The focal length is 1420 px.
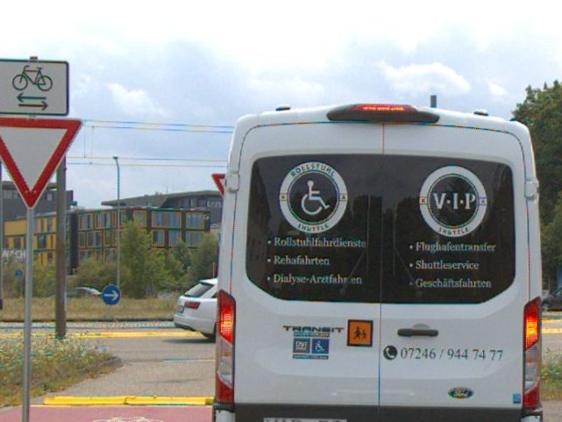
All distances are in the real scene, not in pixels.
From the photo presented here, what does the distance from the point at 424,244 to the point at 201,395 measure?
11.9 m

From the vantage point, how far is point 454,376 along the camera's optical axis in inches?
309

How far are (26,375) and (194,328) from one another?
552 inches

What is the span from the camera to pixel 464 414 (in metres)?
7.84

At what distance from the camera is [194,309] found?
33336 mm

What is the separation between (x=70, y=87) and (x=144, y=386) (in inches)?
367

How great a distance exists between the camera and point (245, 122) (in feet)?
26.9

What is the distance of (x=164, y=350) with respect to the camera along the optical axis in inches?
1181

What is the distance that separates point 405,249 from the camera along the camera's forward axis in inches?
314

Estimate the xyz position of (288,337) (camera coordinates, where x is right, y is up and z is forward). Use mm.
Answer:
(41, -677, 7969)

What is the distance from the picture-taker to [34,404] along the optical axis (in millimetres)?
17767

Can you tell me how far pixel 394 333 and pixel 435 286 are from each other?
1.13ft

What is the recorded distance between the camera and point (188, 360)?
2765 cm

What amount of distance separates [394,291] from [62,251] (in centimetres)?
1851

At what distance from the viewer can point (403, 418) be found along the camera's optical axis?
25.7 ft

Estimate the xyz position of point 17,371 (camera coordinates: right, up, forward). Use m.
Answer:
(-3.41, -1.99, 18.69)

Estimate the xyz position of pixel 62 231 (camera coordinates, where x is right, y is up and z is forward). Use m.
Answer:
(-3.91, -0.37, 25.95)

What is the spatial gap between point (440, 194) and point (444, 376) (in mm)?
1006
